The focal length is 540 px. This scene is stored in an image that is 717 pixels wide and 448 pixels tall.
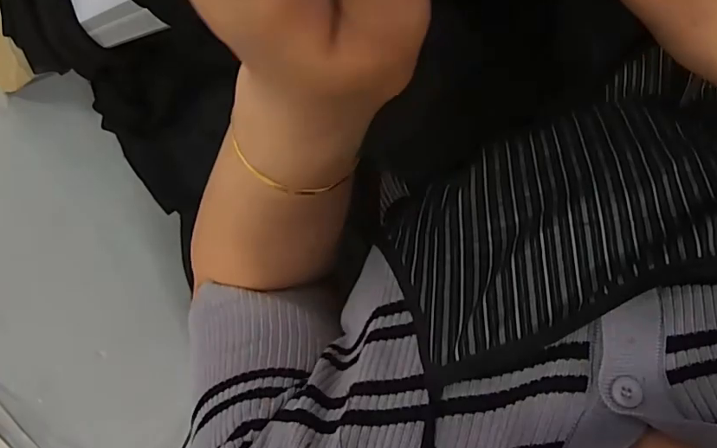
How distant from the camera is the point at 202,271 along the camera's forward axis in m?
0.32

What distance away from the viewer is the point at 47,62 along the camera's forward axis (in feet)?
1.65

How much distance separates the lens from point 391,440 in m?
0.20

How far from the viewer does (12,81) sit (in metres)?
0.56

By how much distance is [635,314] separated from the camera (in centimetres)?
17.8
